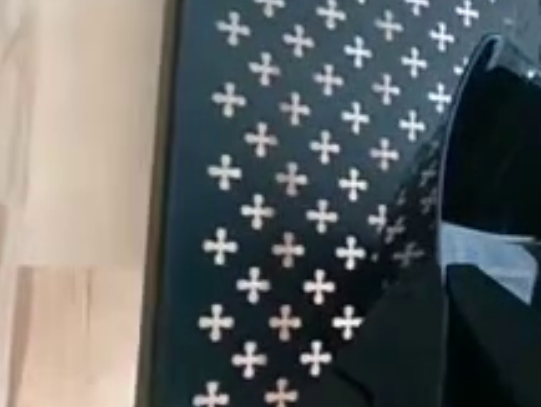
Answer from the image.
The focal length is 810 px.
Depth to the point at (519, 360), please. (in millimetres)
74 mm
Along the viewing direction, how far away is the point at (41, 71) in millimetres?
299 mm
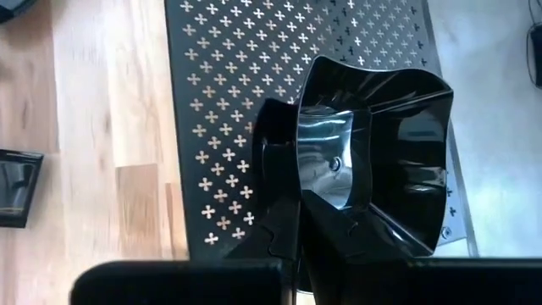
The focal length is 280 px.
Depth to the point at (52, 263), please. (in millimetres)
238 mm
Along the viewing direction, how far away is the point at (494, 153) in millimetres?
1678 mm
